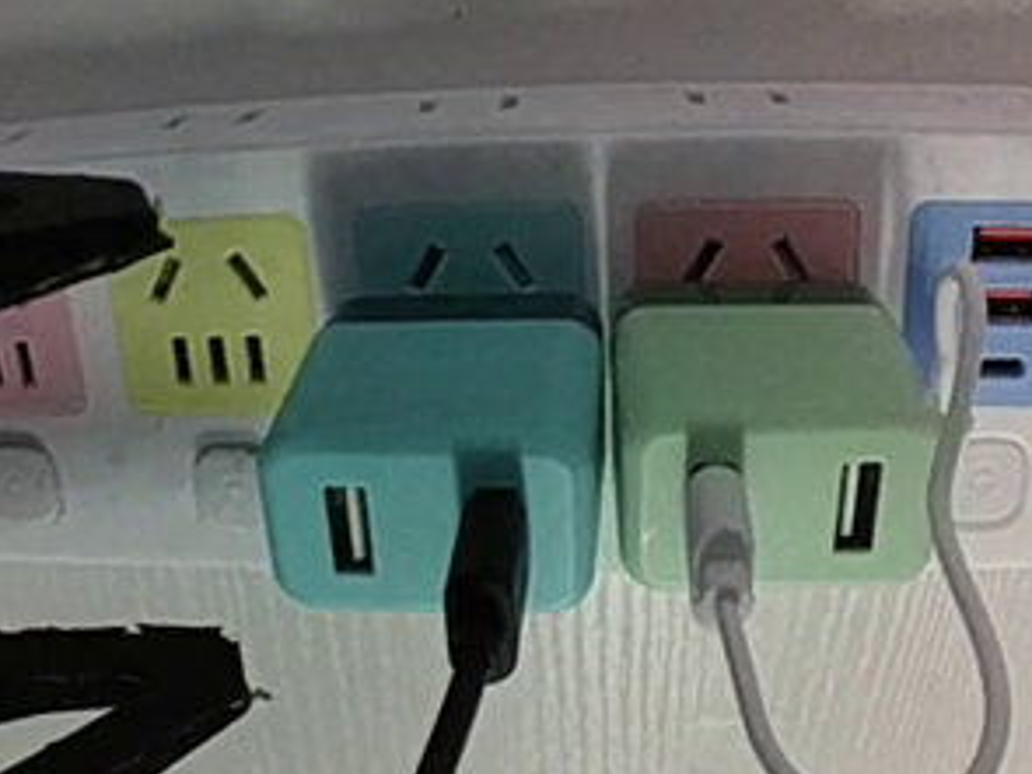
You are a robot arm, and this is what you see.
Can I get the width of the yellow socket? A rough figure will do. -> Around 3 cm.
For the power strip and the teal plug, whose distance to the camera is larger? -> The power strip.
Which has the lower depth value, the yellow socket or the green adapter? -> The green adapter.
